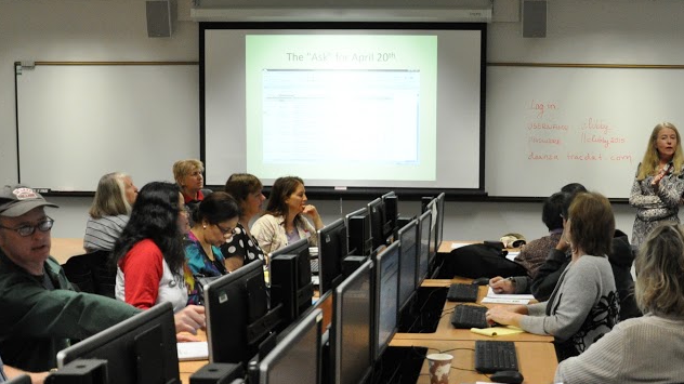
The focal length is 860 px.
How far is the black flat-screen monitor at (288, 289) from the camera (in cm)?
245.9
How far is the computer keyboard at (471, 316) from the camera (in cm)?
419.5
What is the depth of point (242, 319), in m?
2.180
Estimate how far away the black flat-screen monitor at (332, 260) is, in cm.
326.2
